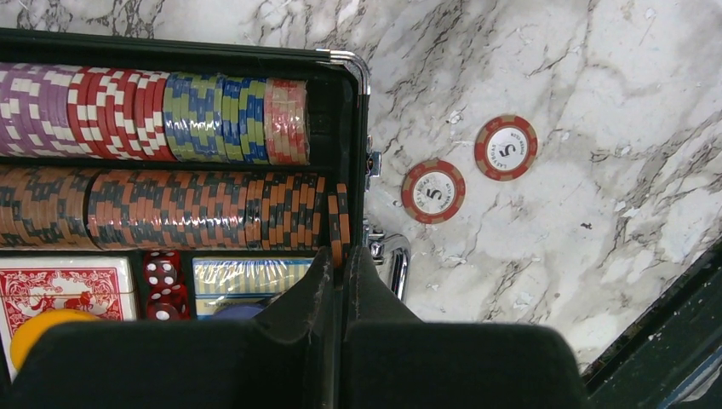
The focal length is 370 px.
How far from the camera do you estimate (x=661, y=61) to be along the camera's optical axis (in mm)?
224

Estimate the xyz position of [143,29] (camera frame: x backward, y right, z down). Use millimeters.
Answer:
(-182, -110, -90)

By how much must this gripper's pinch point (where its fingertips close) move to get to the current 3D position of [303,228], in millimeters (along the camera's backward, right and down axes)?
(-23, -21, -9)

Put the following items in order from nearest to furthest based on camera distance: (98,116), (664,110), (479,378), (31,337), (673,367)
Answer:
(479,378), (98,116), (31,337), (664,110), (673,367)

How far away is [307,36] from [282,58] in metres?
0.04

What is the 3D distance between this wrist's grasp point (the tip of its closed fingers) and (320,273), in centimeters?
4.0

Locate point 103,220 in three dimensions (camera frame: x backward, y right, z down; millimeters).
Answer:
(-160, -114, 5)

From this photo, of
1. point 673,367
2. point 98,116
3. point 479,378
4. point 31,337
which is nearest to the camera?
point 479,378

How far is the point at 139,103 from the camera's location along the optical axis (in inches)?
5.87

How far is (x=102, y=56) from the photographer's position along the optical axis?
15.5cm

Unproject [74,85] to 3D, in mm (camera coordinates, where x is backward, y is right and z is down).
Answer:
(-146, -116, -49)

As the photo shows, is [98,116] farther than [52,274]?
No

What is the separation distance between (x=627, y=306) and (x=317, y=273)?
27.1cm

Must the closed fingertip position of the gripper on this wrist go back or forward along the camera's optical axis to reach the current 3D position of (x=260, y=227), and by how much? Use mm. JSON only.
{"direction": "forward", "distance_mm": 21}

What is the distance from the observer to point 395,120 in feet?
0.69

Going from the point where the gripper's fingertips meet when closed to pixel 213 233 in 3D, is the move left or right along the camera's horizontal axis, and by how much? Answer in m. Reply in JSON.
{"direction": "left", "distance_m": 0.062}

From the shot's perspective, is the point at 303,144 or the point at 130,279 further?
the point at 130,279

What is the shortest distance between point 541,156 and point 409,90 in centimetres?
9.5

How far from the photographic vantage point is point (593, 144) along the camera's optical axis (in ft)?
0.76

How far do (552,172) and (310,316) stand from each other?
20.9cm

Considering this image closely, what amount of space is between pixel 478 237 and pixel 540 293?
67 mm

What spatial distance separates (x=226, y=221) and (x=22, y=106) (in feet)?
0.29

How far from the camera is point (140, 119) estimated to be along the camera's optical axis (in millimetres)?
150

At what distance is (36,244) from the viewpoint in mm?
162

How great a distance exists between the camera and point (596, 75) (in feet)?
0.72

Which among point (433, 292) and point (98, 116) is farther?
point (433, 292)

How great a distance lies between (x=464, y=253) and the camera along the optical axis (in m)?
0.24
